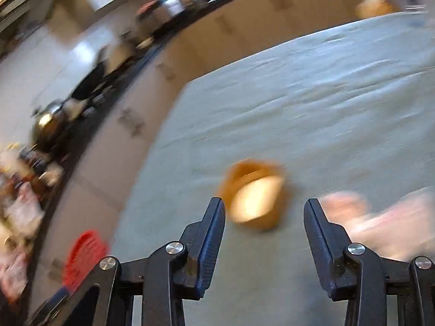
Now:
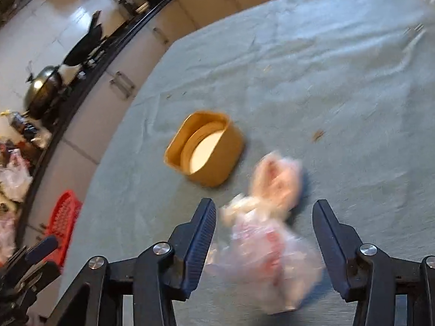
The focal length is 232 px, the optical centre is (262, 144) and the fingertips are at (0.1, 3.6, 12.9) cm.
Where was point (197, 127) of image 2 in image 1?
[243, 174]
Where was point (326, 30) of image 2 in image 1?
[349, 73]
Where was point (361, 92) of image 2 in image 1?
[390, 134]
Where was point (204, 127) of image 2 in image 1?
[250, 174]
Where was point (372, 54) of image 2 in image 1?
[395, 96]
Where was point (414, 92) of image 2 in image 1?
out of view
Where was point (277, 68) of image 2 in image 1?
[311, 113]
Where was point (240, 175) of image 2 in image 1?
[292, 217]
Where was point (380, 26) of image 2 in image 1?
[396, 67]
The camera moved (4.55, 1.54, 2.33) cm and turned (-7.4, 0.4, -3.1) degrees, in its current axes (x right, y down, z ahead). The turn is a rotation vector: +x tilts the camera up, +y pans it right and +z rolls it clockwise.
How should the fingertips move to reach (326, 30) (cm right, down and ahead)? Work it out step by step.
Same point in image 1: (349, 73)
Lens distortion: large, but it has little effect on this depth
Corrected for the turn = (349, 73) rotated by (7.4, -0.4, 3.1) degrees = (356, 44)
Parallax in x = 356 - 326 = 30 px
Pixels from centre = 356 - 262 = 94 px
Depth = (focal length * move right - pixels from centre * move ahead) / parallax = (232 * 4.55 - 94 * 2.33) / 30 = (1055.6 - 219.02) / 30 = 836.58 / 30 = 27.9 cm
Right of the camera: about 8.6 cm
Down from the camera: about -15.4 cm
Offset = (right, down, depth) - fingertips = (8.6, -15.4, 27.9) - (0.1, 3.6, 12.9) = (8.5, -19.0, 15.0) cm
Between the fingers? no
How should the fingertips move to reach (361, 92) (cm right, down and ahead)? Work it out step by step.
Same point in image 1: (390, 134)
Lens distortion: too large to triangulate
Estimated depth: about 19.2 cm
Right of the camera: about 8.9 cm
Down from the camera: about -4.6 cm
Offset = (right, down, depth) - fingertips = (8.9, -4.6, 19.2) - (0.1, 3.6, 12.9) = (8.8, -8.2, 6.3) cm
Between the fingers? no
